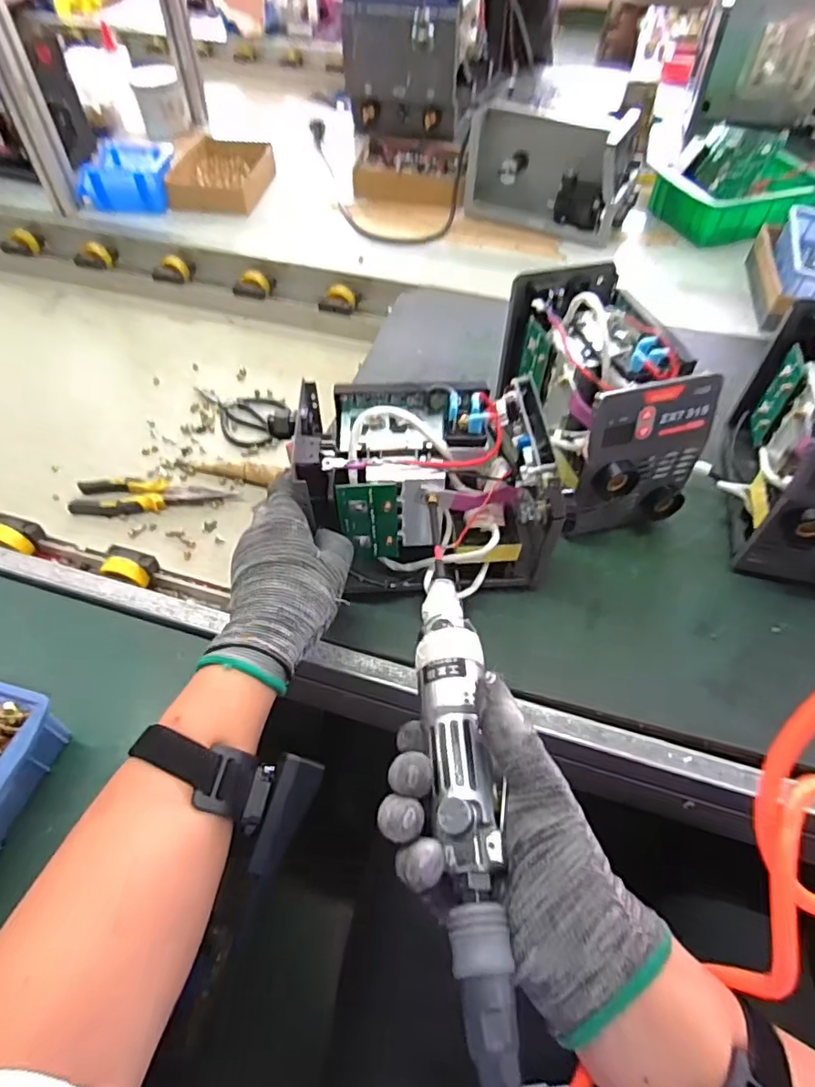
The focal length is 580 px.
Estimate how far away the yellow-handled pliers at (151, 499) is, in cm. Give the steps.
Edge pixels: (71, 500), (236, 493)
True size across the line of sight: about 20.4 cm
Size in pixels = sqrt((236 - 71)^2 + (500 - 493)^2) = 165 px
Distance = focal length * true size / size in pixels = 580 * 20.4 / 165 = 71.7 cm
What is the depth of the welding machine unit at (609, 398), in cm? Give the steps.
Edge pixels: (609, 261), (609, 530)
True size across the line of sight: about 26.9 cm
Size in pixels = 530 - 261 = 269 px
Distance = focal length * true size / size in pixels = 580 * 26.9 / 269 = 58.0 cm
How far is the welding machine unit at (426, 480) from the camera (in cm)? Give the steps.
Edge pixels: (293, 474), (558, 474)
True size across the line of sight: about 22.8 cm
Size in pixels = 558 - 293 = 265 px
Distance = focal length * true size / size in pixels = 580 * 22.8 / 265 = 49.9 cm
